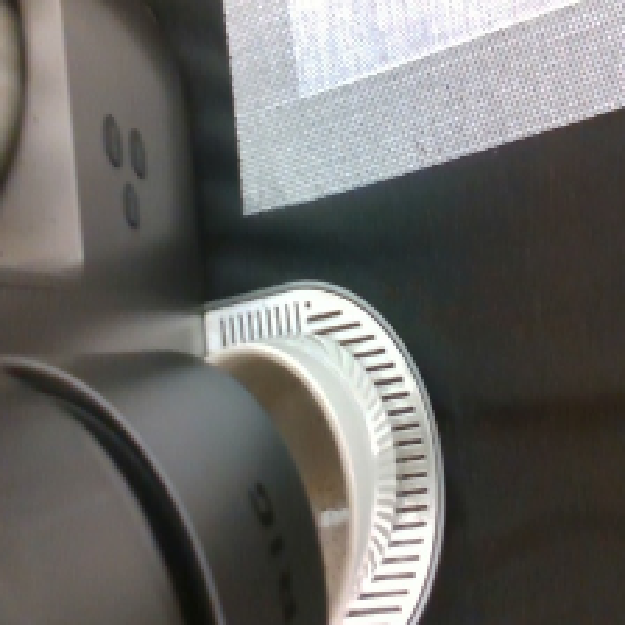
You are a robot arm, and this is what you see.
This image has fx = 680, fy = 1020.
Q: What's the depth of pixel 210,54 in this frame? In millimeters, please.
A: 423
Q: Pick the nearer of pixel 196,470 and pixel 539,182.
A: pixel 196,470
Q: Is pixel 71,333 in excess of 600mm from the lens?
A: No.
Q: If you stretched a string from pixel 210,54 straight to pixel 322,299, how long would it be? In millimeters, please.
A: 130
